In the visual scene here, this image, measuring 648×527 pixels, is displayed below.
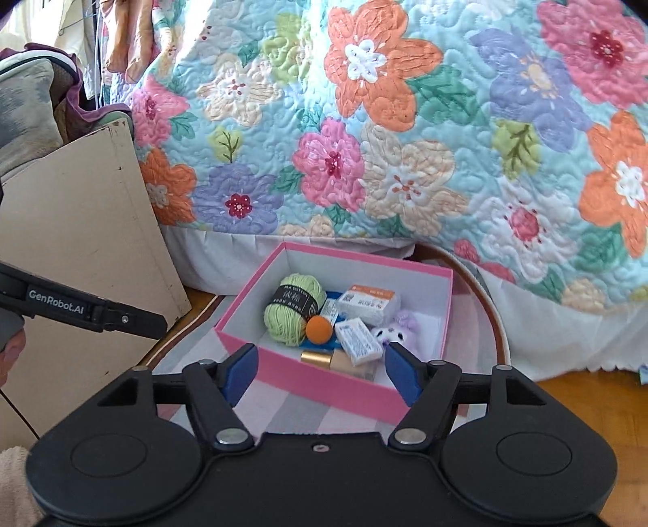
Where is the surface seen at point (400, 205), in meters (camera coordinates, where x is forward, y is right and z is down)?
(0.397, 0.110, -0.103)

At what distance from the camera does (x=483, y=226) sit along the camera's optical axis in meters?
0.335

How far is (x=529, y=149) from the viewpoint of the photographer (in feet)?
0.756

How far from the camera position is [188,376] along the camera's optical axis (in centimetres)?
8.1

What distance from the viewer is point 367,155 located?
37.0 cm

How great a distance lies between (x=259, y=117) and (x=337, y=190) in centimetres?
18.4

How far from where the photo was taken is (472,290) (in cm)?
40.0

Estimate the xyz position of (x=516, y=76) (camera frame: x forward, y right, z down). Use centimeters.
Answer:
(19.5, 19.0, -19.8)

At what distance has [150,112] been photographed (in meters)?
0.421

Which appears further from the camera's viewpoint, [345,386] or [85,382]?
[85,382]

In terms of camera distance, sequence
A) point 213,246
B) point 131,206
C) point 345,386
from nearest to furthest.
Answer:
point 345,386 → point 131,206 → point 213,246

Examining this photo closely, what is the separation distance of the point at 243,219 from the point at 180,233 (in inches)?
5.63

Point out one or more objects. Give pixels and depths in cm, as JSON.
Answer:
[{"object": "beige cabinet panel", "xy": [81, 243], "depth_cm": 33.2}, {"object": "gold-capped bottle", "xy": [336, 359], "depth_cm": 41.5}, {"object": "flowered quilt", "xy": [405, 142], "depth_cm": 32.0}, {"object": "green yarn ball", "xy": [294, 314], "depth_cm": 44.2}, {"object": "purple plush", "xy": [399, 328], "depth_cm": 43.0}, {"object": "open pink box", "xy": [336, 385], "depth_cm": 33.5}]

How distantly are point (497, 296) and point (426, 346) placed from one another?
0.134 metres

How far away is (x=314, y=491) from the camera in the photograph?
0.043 m

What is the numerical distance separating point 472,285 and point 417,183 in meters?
0.169

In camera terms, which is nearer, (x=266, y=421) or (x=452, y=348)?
(x=266, y=421)

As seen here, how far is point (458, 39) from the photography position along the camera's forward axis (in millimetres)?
209
